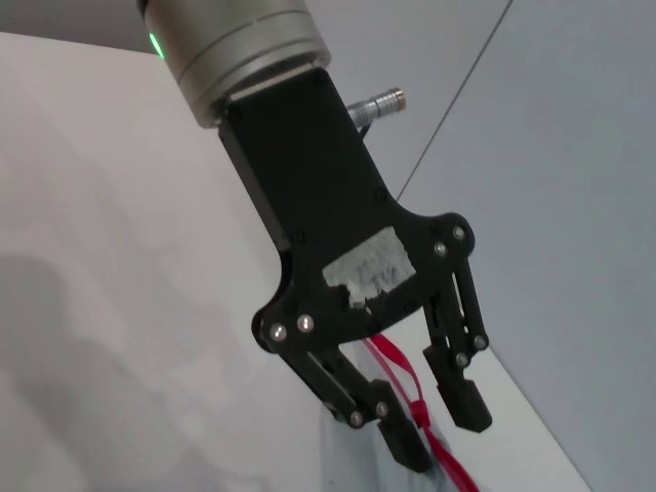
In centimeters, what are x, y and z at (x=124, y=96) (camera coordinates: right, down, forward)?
(-20.4, -14.6, 60.8)

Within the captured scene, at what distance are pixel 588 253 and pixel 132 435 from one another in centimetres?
34.4

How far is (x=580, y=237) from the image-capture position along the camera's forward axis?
1.567 ft

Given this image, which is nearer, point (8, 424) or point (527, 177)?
point (8, 424)

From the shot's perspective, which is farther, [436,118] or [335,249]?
[436,118]

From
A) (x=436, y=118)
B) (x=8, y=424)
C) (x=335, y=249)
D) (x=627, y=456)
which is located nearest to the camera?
(x=335, y=249)

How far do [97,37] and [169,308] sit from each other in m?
0.441

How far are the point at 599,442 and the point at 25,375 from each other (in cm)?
40.3

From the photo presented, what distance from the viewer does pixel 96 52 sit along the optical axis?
0.646 meters

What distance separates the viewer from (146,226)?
491 mm

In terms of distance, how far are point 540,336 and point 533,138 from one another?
163 millimetres

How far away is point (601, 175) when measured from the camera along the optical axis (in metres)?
0.460

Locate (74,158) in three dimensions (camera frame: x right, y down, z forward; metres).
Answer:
(-0.214, -0.073, 0.514)

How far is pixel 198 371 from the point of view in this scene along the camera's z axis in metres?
0.411

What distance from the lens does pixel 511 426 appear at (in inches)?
19.36

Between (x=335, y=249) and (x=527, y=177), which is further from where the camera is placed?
(x=527, y=177)

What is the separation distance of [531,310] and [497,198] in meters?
0.101

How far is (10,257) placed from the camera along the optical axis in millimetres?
418

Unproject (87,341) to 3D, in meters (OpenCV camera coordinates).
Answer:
(-0.156, 0.060, 0.395)

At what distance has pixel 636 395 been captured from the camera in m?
0.448

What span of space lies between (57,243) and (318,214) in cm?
30.3

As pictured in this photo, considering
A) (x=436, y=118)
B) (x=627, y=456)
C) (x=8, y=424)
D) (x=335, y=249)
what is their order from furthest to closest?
1. (x=436, y=118)
2. (x=627, y=456)
3. (x=8, y=424)
4. (x=335, y=249)

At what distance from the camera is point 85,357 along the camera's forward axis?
386 millimetres
